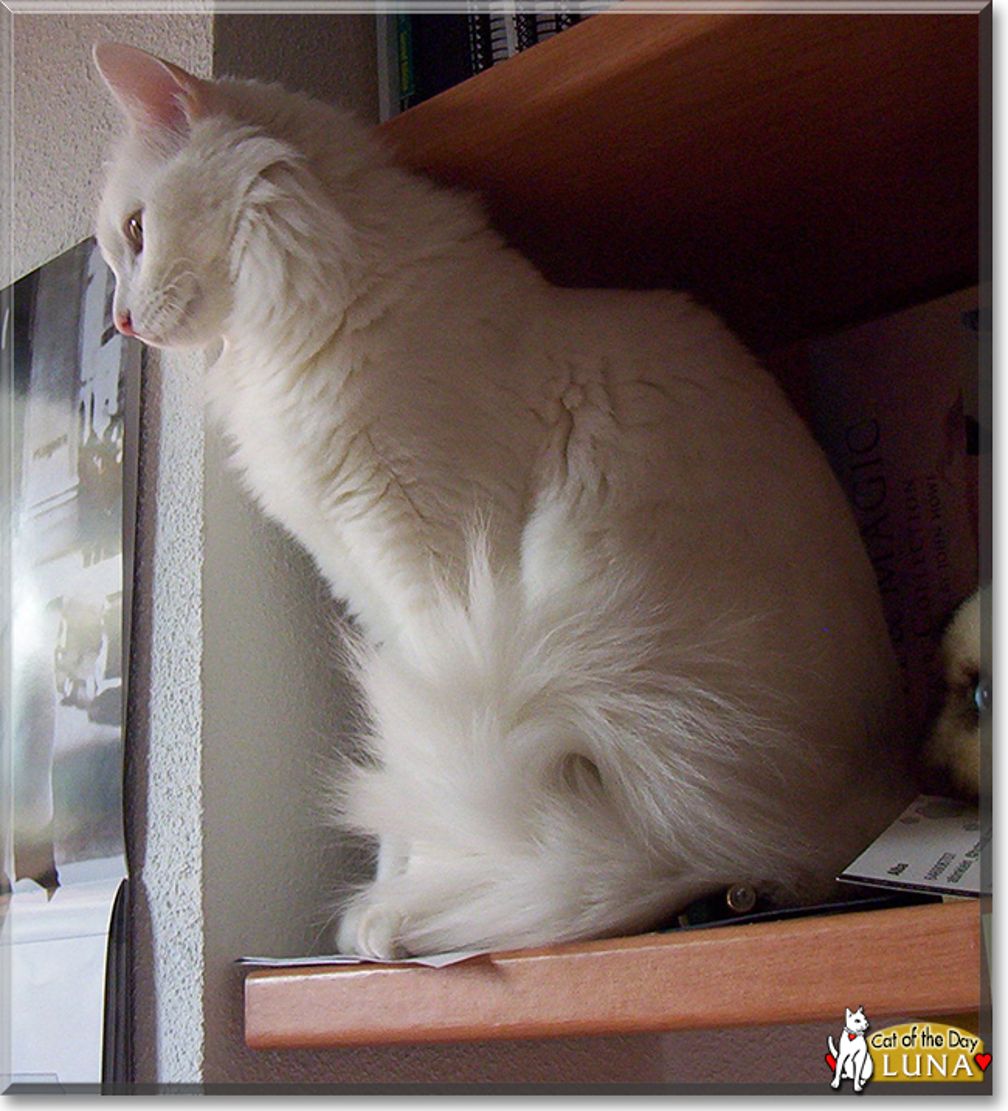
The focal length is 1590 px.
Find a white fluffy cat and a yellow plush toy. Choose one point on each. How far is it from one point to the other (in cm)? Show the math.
White fluffy cat: pixel (512, 534), depth: about 70.5 cm
Yellow plush toy: pixel (962, 702), depth: about 66.2 cm
Offset across the image: about 20.0 cm
Depth offset = 70.5 - 66.2 = 4.3 cm
Straight-line distance = sqrt(offset across the image^2 + depth offset^2) = sqrt(20.0^2 + 4.3^2) = 20.5 cm
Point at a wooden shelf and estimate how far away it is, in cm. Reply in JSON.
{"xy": [636, 982], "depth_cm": 56.8}
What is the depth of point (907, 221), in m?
0.803
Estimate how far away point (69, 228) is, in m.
0.905
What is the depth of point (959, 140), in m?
0.733
